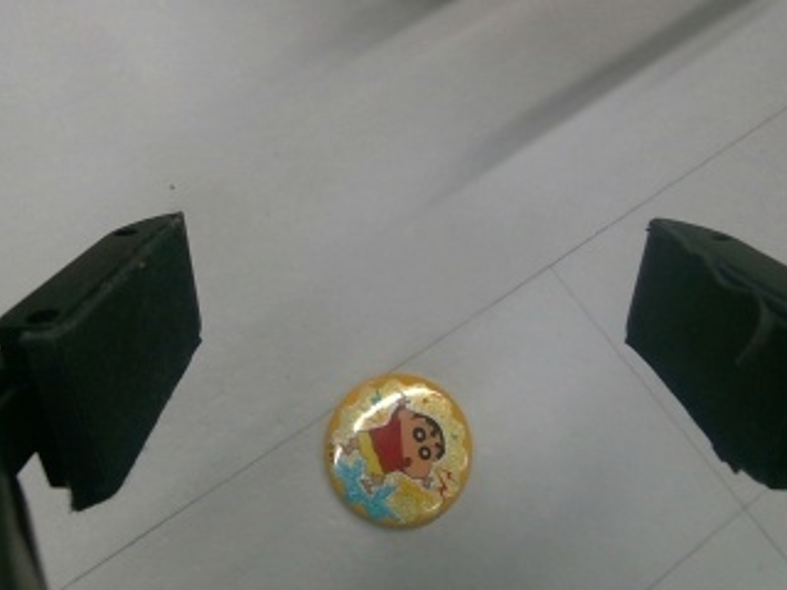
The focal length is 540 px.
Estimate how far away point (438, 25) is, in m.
0.211
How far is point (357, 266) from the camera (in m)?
0.181
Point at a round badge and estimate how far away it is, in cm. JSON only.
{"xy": [399, 446], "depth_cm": 15.8}
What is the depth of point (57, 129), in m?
0.196
